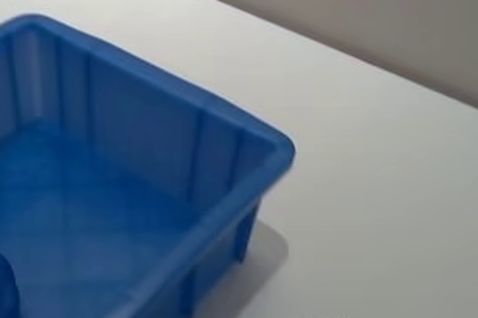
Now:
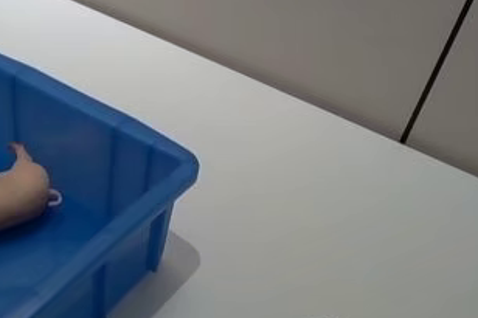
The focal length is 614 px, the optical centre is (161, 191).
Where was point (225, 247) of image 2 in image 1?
[316, 235]
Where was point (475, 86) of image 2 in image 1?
out of view
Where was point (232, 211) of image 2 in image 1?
[320, 196]
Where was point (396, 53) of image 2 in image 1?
out of view
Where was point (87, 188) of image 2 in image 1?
[167, 172]
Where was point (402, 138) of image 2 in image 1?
out of view
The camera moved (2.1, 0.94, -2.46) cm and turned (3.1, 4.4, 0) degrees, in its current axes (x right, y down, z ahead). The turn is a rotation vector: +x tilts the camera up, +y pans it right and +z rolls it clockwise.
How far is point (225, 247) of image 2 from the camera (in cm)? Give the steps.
Match in image 1: (316, 235)
Lens distortion: small
With the camera's turn undone = (316, 235) rotated by (-3.1, -4.4, 0) degrees = (267, 268)
Shift in x = 267 - 225 = 42 px
Pixels from centre = 267 - 161 = 106 px
Depth = (focal length * move right - pixels from centre * move ahead) / shift = (614 * 2.1 - 106 * (-2.46)) / 42 = (1289.4 - (-260.76)) / 42 = 1550.16 / 42 = 36.9 cm
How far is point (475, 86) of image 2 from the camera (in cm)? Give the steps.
Match in image 1: out of view, so can't triangulate
Depth: about 43.2 cm
